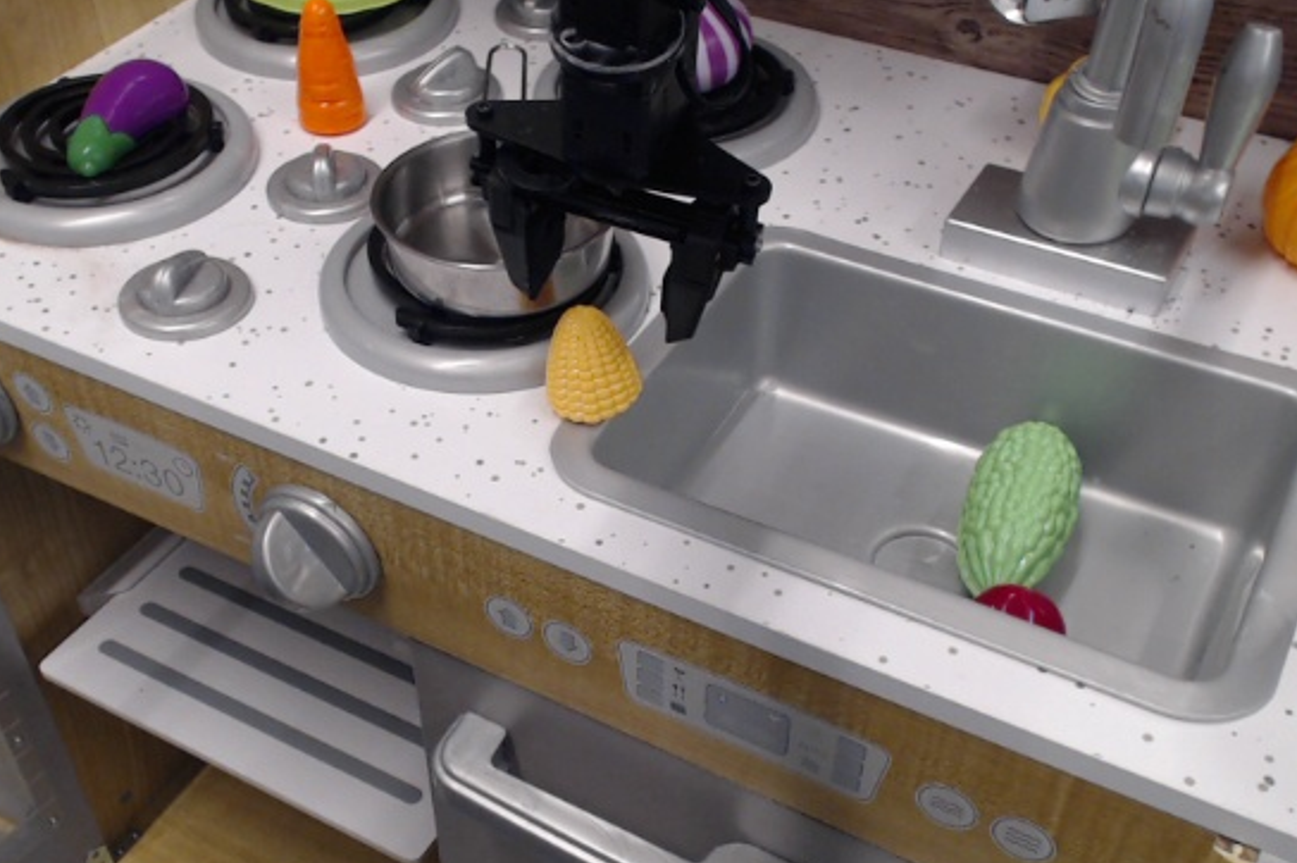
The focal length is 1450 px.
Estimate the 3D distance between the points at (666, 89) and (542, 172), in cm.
5.9
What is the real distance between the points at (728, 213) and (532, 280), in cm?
8.2
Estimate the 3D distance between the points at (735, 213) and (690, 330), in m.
0.04
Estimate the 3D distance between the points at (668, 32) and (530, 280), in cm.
11.3
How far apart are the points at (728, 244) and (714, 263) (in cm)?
0.8
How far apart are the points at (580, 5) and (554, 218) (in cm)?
10.8
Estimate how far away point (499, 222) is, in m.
0.49
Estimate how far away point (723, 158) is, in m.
0.46
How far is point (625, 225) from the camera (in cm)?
48.3
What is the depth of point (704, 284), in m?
0.48
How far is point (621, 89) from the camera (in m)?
0.42
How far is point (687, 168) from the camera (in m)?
0.46
